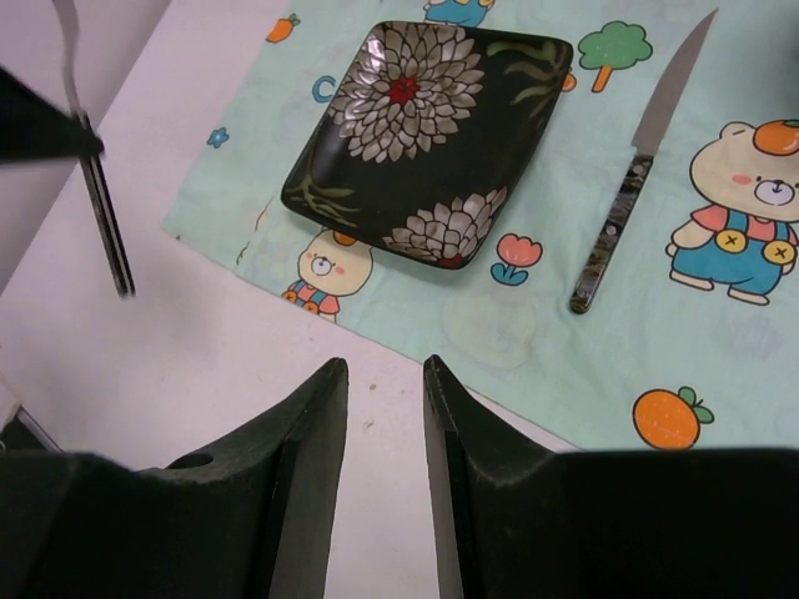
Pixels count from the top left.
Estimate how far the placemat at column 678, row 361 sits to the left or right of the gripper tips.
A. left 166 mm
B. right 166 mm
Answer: B. right 166 mm
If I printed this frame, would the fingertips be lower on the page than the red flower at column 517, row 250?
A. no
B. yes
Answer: B. yes
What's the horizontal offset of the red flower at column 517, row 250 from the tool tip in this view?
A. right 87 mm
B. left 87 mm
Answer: A. right 87 mm
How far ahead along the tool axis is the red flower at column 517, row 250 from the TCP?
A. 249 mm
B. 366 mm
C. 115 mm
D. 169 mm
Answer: D. 169 mm
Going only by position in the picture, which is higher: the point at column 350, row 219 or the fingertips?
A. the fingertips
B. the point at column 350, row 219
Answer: B. the point at column 350, row 219
